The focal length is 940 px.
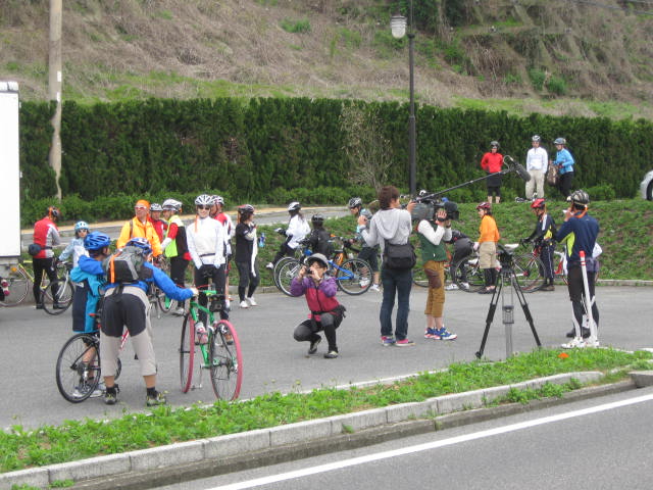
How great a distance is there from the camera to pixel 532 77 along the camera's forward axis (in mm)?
51406

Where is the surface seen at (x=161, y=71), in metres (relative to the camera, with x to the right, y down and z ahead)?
(-6.33, -6.64, 36.06)

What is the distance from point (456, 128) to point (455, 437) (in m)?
24.4

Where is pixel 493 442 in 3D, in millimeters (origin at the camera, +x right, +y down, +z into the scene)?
(1357, 1606, 7641)

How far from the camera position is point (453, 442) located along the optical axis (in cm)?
767

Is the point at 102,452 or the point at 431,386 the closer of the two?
the point at 102,452

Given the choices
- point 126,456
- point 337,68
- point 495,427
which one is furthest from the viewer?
point 337,68

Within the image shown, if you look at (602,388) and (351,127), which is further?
(351,127)

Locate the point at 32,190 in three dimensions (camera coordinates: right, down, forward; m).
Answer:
(-7.41, -1.37, 23.64)

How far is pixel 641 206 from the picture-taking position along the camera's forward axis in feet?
78.1

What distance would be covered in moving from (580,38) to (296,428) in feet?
169

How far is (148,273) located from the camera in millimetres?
8812

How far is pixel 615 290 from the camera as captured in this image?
19422 millimetres

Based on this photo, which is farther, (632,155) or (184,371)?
(632,155)

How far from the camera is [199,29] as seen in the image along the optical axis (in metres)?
42.1

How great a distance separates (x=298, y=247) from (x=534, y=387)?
10.1 m

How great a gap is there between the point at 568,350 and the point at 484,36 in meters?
43.8

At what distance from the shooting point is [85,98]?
30844 mm

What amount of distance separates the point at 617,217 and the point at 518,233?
2567 mm

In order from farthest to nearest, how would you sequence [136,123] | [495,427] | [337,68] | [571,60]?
[571,60] > [337,68] > [136,123] > [495,427]

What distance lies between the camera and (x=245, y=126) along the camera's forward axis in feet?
90.5

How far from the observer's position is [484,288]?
19125 mm

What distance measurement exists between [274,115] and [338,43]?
69.8 feet
